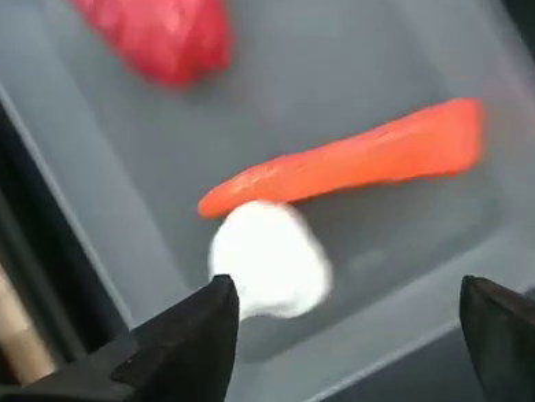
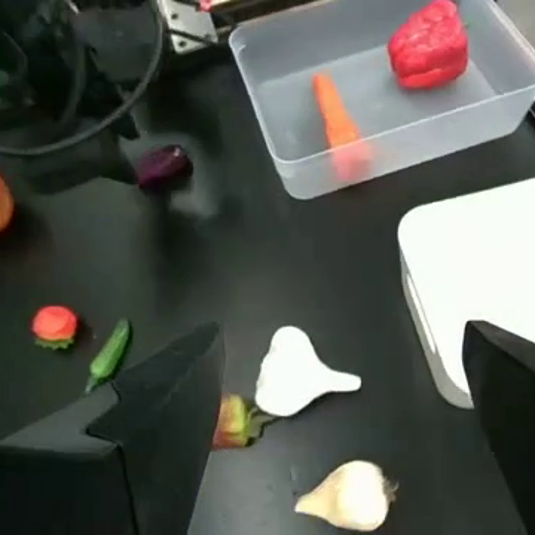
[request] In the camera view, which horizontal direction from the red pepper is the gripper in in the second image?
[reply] left
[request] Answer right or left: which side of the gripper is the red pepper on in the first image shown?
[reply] left
